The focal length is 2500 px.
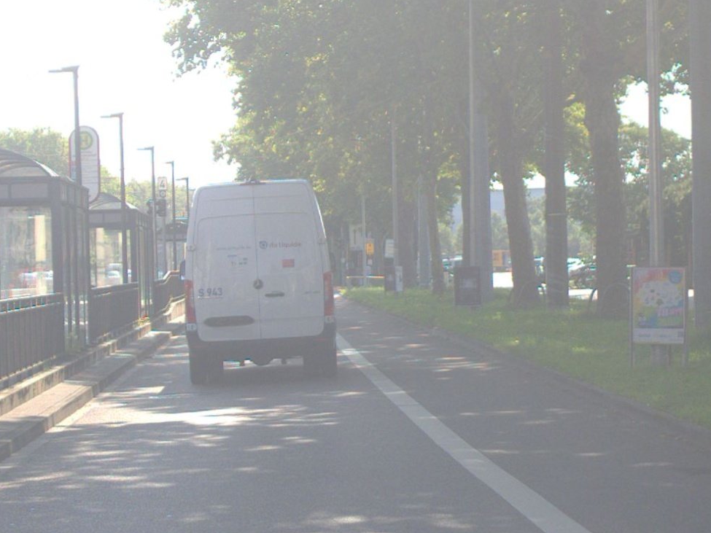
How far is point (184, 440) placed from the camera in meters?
22.6

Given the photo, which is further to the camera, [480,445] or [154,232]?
[154,232]

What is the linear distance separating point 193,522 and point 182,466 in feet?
14.8

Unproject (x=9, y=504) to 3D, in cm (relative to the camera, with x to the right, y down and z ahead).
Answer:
(-226, 155, 1623)

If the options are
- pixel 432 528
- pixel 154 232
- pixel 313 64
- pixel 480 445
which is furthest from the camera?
pixel 313 64

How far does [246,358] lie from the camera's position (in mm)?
32881

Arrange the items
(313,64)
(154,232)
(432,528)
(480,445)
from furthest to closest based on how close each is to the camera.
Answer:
1. (313,64)
2. (154,232)
3. (480,445)
4. (432,528)

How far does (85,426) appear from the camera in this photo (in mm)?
25487

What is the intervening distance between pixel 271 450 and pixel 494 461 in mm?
2401

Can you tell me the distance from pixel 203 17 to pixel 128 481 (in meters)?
33.1

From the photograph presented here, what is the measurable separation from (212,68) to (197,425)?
76.8ft

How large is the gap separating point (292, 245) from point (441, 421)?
8458 millimetres

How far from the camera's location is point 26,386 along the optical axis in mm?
27051

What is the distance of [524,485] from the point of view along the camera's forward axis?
16941mm

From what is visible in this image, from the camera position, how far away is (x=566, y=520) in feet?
48.7

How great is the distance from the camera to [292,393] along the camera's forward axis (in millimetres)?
29667

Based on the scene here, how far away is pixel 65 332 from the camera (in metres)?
31.8

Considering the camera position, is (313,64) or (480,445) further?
(313,64)

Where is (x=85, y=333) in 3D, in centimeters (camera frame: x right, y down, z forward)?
(-381, 94, 3515)

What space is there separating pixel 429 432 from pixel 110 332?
1816 centimetres

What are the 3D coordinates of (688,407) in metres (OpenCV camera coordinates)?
(3.03, 1.28, 22.92)

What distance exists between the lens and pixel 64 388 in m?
30.0
